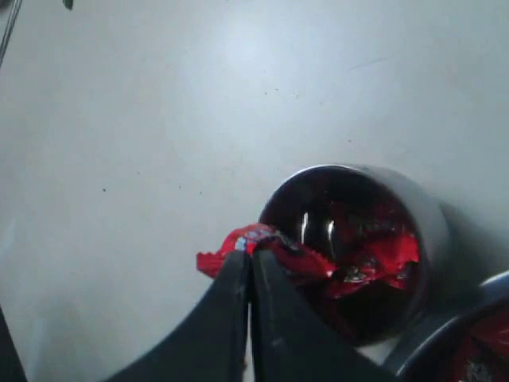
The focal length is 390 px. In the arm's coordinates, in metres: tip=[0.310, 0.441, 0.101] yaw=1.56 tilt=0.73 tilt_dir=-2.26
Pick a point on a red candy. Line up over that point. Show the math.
Red candy: pixel (239, 246)
Spot straight below the gripper: (346, 253)
Error right in the picture ≈ -0.002 m
Error up in the picture ≈ 0.010 m
Picture right, in the arm's axes = (cos(yaw), sin(yaw)) = (cos(1.56), sin(1.56)) = (0.011, 1.000)
Picture up, in the arm's axes = (-sin(yaw), cos(yaw)) = (-1.000, 0.011)
Move = error right × picture right + error up × picture up = -0.002 × (0.011, 1.000) + 0.010 × (-1.000, 0.011) = (-0.010, -0.002) m
Goal = tip + move = (0.310, 0.441) + (-0.010, -0.002) = (0.300, 0.439) m
Distance to move = √((-0.010)² + (-0.002)²) = 0.010 m
Already lined up (within 0.02 m)? 0.010 < 0.02, so yes
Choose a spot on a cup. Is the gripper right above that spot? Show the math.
Cup: pixel (425, 208)
Spot straight below the gripper: (346, 253)
Error right in the picture ≈ 0.039 m
Error up in the picture ≈ 0.022 m
Picture right, in the arm's axes = (cos(yaw), sin(yaw)) = (cos(1.56), sin(1.56)) = (0.011, 1.000)
Picture up, in the arm's axes = (-sin(yaw), cos(yaw)) = (-1.000, 0.011)
Move = error right × picture right + error up × picture up = 0.039 × (0.011, 1.000) + 0.022 × (-1.000, 0.011) = (-0.022, 0.039) m
Goal = tip + move = (0.310, 0.441) + (-0.022, 0.039) = (0.288, 0.480) m
Distance to move = √((-0.022)² + 0.039²) = 0.045 m
Lined up (within 0.02 m)? 0.045 ≥ 0.02, so no
